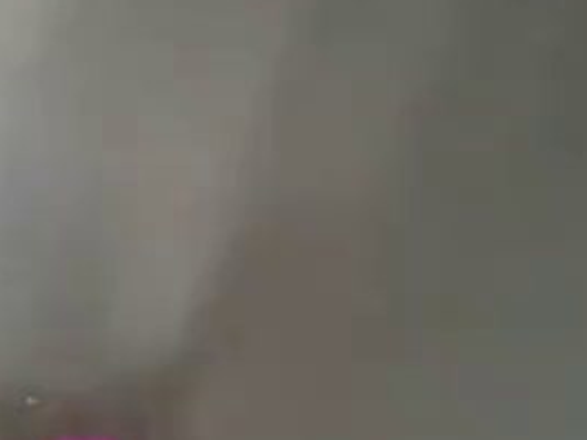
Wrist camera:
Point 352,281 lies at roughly 171 millimetres from the camera.
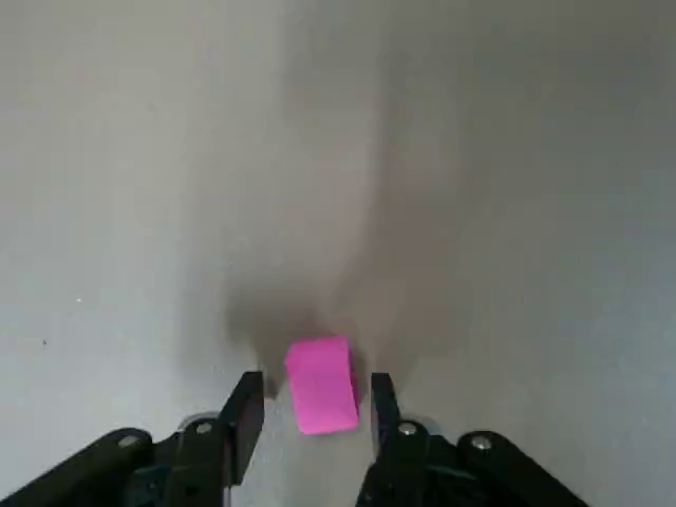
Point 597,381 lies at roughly 158 millimetres from the camera.
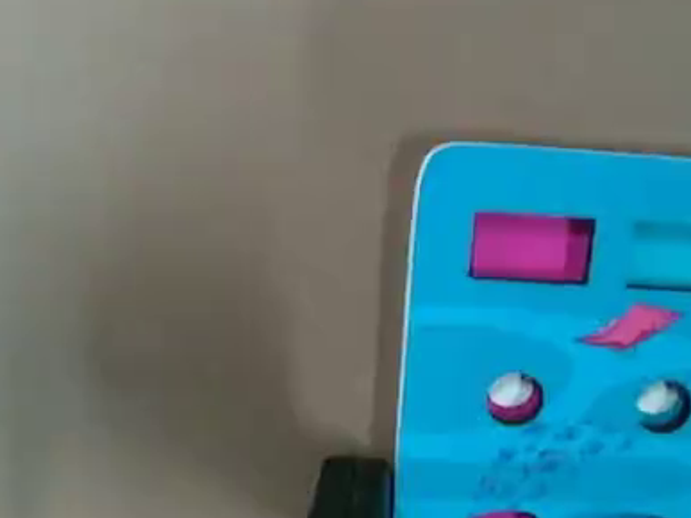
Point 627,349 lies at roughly 140 millimetres from the camera.
